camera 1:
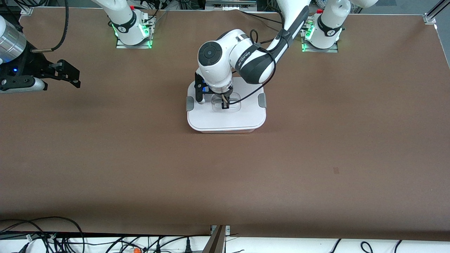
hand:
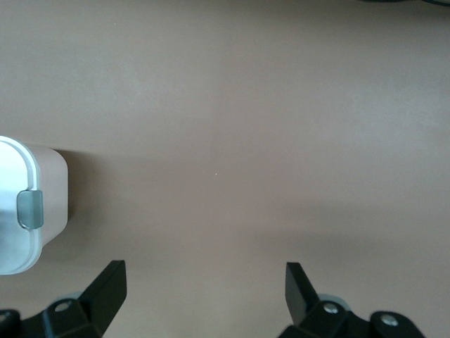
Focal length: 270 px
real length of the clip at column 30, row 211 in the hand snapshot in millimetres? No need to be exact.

68mm

